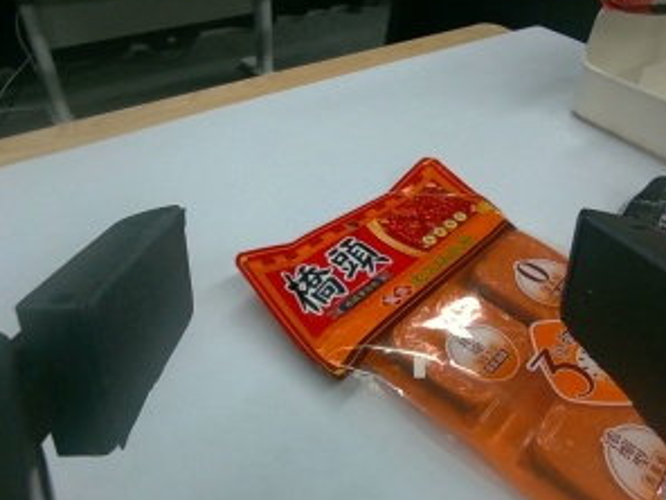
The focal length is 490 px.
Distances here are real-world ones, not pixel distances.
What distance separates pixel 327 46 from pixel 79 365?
2389mm

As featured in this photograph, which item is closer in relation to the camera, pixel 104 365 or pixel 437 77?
pixel 104 365

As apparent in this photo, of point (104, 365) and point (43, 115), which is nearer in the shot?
point (104, 365)

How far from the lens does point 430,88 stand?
49.0cm

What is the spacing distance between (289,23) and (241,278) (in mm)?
2429

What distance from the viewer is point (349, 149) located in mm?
396

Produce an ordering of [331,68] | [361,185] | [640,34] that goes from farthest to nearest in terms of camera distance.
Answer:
[331,68] > [640,34] > [361,185]

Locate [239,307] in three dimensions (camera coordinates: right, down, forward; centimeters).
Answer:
(-5.1, 3.2, 27.1)

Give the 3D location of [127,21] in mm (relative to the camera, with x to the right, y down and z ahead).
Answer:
(-654, -727, 1574)

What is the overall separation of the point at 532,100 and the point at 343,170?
0.239 meters

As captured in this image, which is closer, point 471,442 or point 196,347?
point 471,442

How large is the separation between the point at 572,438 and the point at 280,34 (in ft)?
7.859

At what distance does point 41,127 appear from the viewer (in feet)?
5.285

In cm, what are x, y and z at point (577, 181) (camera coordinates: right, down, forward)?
(19.5, -5.5, 38.3)

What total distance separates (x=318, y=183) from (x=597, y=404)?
228 millimetres

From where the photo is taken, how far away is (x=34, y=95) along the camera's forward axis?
5.678 ft

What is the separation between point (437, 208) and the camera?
1.095ft

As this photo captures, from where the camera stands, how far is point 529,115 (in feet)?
1.510

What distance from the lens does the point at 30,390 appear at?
66 millimetres

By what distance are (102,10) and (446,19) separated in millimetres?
1043

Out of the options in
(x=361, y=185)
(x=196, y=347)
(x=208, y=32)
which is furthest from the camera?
(x=208, y=32)

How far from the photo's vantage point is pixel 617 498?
0.601ft

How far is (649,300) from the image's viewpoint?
0.259 feet
